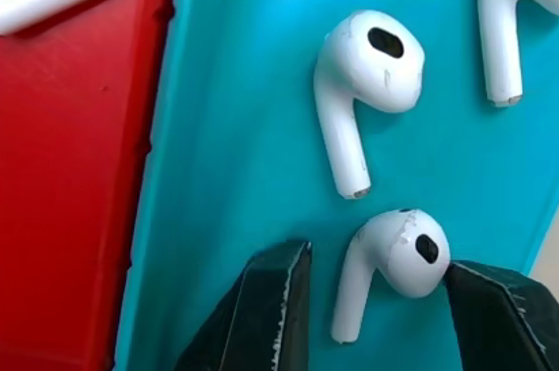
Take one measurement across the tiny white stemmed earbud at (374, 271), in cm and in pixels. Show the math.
Real span ≈ 2.4 cm
Edge pixels: (336, 296), (443, 229)
Apparent span = √((443 - 336)² + (296 - 229)²) = 126 px
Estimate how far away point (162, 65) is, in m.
0.08
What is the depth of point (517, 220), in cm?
10.8
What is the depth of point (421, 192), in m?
0.10
